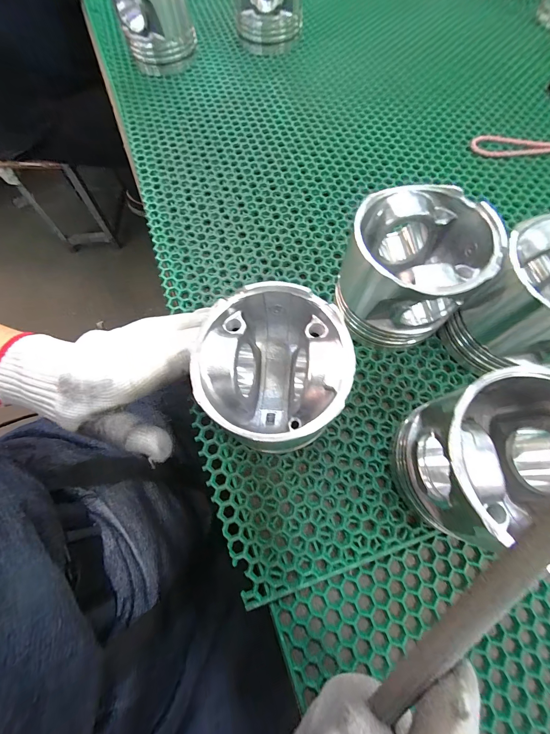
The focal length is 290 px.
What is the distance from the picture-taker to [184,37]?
38.4 cm

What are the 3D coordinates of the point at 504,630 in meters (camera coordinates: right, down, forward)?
(0.147, 0.169, 0.185)

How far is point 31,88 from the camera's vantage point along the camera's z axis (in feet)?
2.125

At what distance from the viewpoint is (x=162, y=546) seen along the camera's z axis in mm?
282

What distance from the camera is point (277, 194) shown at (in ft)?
1.059

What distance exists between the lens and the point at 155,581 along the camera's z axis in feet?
0.832

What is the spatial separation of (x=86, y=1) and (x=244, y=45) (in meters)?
0.346

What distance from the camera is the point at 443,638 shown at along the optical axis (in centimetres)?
10.4

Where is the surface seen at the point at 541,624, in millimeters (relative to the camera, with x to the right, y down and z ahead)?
(172, 166, 186)

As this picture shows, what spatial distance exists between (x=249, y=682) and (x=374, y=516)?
26.3 centimetres

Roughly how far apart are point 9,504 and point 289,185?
1.206ft

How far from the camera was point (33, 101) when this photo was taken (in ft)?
2.204

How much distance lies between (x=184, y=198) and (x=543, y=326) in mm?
350

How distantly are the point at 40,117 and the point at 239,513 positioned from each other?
1028 mm

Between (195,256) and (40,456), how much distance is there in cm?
25.6

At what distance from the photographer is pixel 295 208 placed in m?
0.315

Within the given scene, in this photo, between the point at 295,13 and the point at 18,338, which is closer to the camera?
the point at 18,338

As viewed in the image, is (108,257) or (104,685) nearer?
(104,685)

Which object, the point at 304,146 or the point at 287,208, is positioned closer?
the point at 287,208

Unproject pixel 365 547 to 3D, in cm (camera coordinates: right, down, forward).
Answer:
(6.4, 12.7, 20.2)

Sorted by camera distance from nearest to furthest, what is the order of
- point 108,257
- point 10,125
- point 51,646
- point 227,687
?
point 51,646 < point 227,687 < point 10,125 < point 108,257

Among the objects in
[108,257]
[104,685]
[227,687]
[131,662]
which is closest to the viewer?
[104,685]

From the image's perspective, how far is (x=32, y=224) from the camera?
121.9 centimetres
